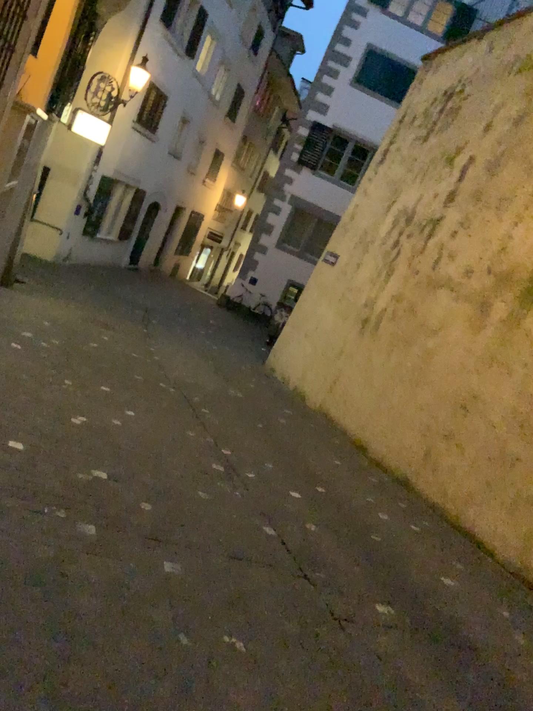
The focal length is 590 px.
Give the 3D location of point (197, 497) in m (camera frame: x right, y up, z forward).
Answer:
(-0.46, -1.00, 3.96)

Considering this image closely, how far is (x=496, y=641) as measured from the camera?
11.5ft

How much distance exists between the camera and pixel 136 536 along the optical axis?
9.80 ft

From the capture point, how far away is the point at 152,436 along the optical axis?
4895 mm

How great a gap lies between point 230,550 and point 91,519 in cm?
84

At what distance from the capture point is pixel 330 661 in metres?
2.62

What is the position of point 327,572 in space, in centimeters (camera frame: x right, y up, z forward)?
(38, -137, 361)

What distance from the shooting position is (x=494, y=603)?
417 centimetres

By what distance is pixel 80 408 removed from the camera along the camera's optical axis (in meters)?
4.67

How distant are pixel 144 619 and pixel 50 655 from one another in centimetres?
48

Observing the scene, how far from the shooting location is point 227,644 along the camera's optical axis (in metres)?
2.40

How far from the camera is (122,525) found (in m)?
3.04

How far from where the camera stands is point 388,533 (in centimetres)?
484

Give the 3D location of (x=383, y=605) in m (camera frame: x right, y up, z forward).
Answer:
(0.68, -1.49, 3.42)
